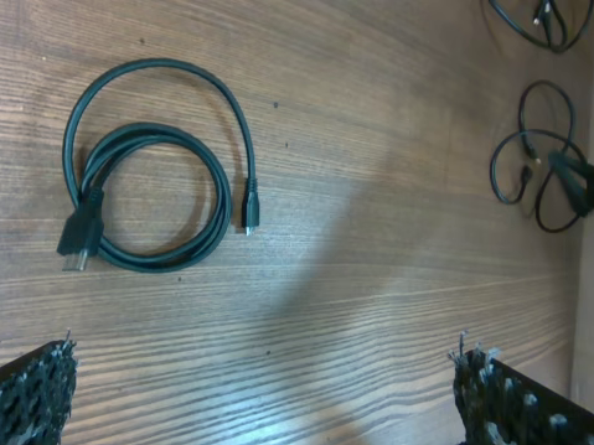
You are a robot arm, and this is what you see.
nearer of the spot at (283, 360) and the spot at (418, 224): the spot at (283, 360)
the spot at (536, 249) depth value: 67.0 cm
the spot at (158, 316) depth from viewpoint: 27.9 cm
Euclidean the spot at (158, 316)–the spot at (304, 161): 17.7 cm
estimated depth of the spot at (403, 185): 44.5 cm
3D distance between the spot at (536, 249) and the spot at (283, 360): 51.5 cm
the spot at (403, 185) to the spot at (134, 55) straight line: 29.9 cm
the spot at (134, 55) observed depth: 26.0 cm
